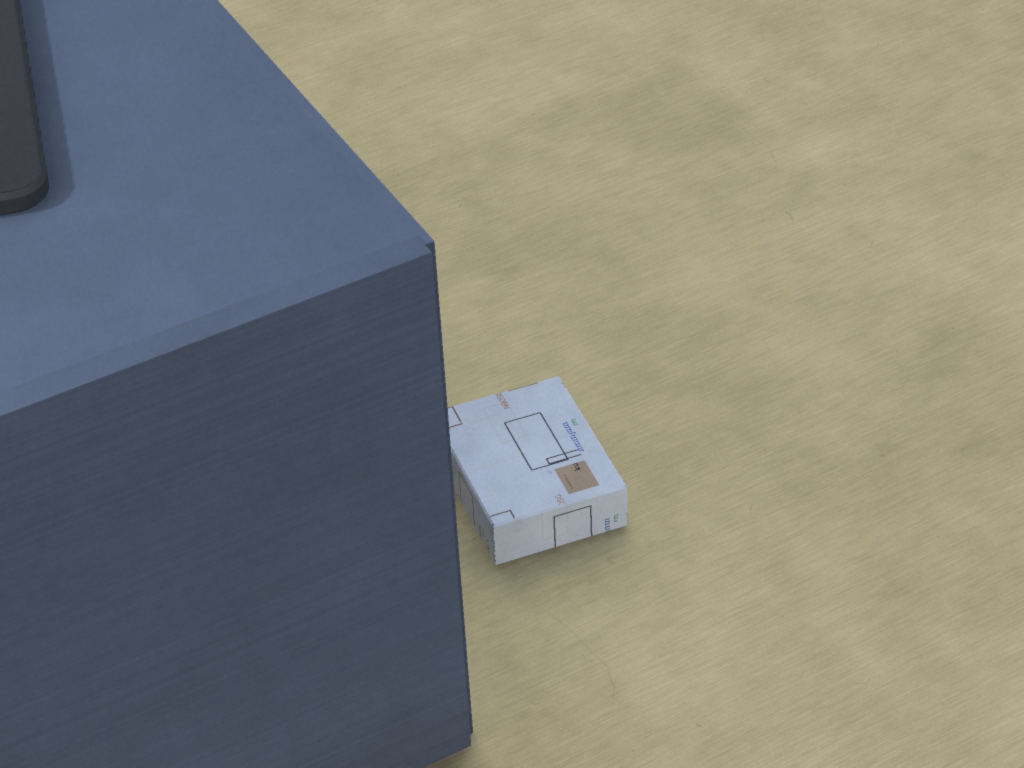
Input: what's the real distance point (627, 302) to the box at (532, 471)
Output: 5.4 inches.
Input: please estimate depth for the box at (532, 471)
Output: 39.4 inches.
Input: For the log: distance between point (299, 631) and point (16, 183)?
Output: 6.8 inches.
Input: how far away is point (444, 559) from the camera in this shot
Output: 33.9 inches.
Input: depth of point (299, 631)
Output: 33.2 inches.
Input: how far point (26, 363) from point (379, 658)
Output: 7.4 inches.
